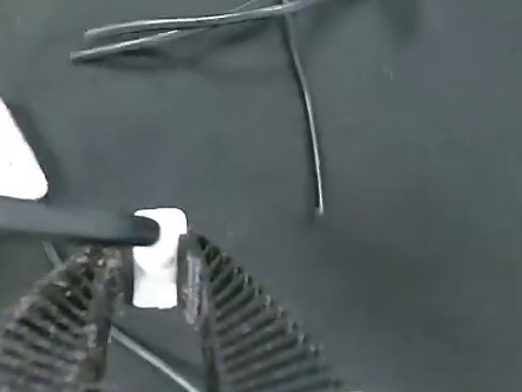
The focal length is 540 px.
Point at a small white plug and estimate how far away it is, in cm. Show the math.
Position in the image: (157, 276)
Edge pixels: (155, 308), (162, 208)
Size in pixels = √((162 − 155)² + (308 − 208)²) = 100 px
Real size ≈ 2.5 cm
Depth = focal length × real size ÷ size in pixels = 540 × 2.5 ÷ 100 = 13.5 cm
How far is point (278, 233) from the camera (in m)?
0.271
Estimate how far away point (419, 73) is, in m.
0.281
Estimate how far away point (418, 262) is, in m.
0.282
